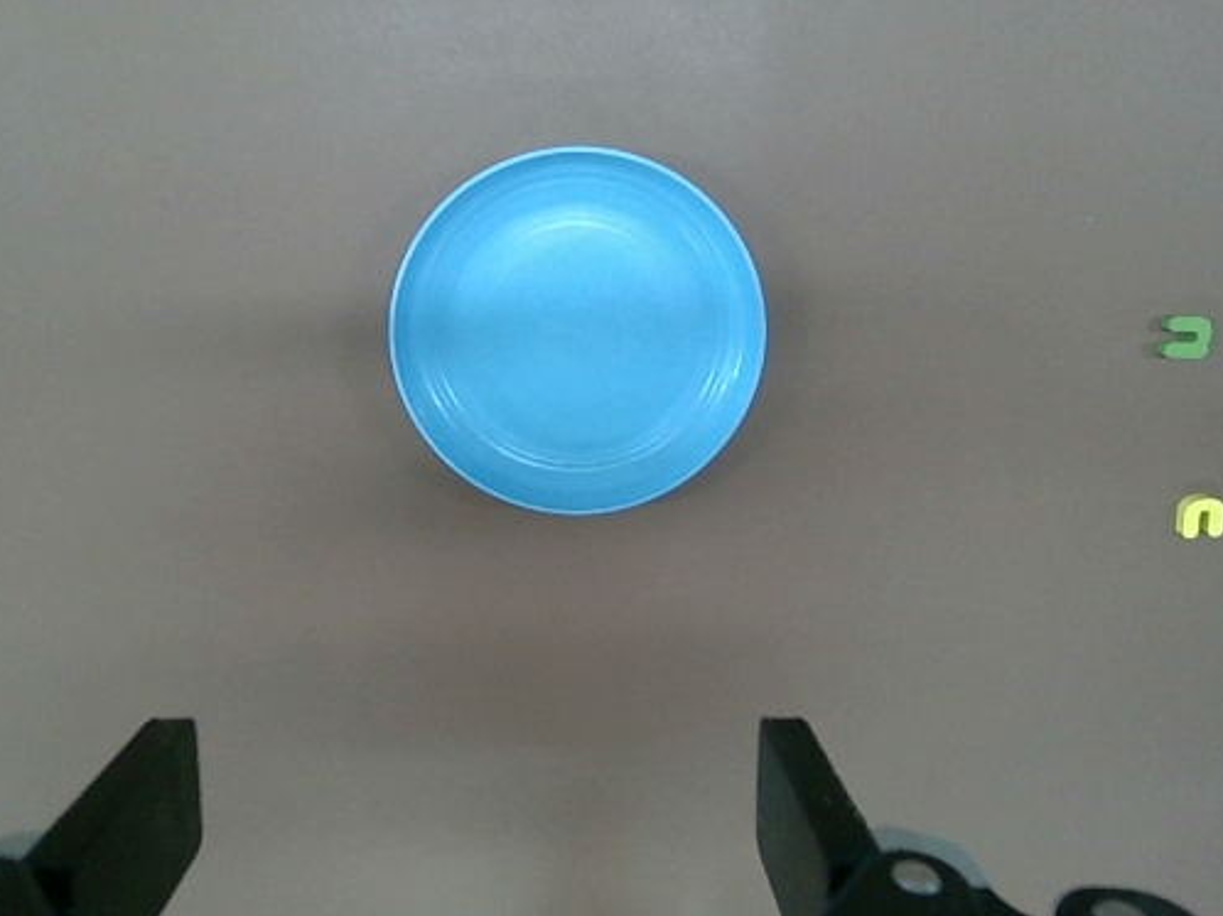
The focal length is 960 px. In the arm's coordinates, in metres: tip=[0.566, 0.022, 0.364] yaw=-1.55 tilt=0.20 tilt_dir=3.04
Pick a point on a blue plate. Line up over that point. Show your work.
Blue plate: at (575, 332)
Going straight down, the gripper lands at: (537, 306)
Gap right in the image ≈ 0.020 m
Gap up in the image ≈ -0.014 m
Image right, in the arm's axes = (cos(yaw), sin(yaw)) = (cos(-1.55), sin(-1.55)) = (0.021, -1.000)
Image up, in the arm's axes = (-sin(yaw), cos(yaw)) = (1.000, 0.021)
Move = gap right × image right + gap up × image up = 0.020 × (0.021, -1.000) + (-0.014) × (1.000, 0.021) = (-0.014, -0.020) m
New position = tip + move = (0.566, 0.022) + (-0.014, -0.020) = (0.552, 0.002) m
Length of the move = √((-0.014)² + (-0.020)²) = 0.024 m
Already lined up (within 0.02 m)? 0.024 ≥ 0.02, so no
